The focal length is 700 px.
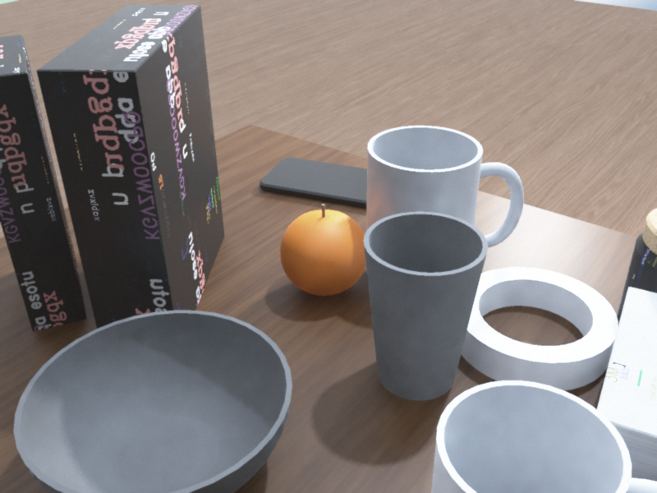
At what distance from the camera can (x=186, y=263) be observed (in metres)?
0.492

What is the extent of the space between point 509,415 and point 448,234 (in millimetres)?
130

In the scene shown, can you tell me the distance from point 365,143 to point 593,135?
2.936 ft

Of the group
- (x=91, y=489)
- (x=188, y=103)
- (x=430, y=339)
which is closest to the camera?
(x=91, y=489)

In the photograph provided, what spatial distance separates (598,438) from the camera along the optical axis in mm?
314

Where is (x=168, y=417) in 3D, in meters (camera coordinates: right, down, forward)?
(-0.096, 0.103, 0.423)

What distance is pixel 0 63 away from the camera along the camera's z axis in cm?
43.1

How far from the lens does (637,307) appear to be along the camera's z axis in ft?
1.318

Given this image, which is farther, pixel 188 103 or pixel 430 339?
pixel 188 103

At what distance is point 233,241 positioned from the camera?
0.606m

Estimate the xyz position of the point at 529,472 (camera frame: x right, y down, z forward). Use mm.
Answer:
(102, 115, 357)

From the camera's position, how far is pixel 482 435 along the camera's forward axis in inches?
13.58

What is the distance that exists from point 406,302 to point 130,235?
0.576ft

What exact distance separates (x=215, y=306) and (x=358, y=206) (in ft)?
0.619

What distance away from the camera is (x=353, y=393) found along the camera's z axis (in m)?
0.444

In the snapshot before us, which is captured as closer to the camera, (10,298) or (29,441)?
(29,441)

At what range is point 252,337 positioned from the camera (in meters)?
0.420
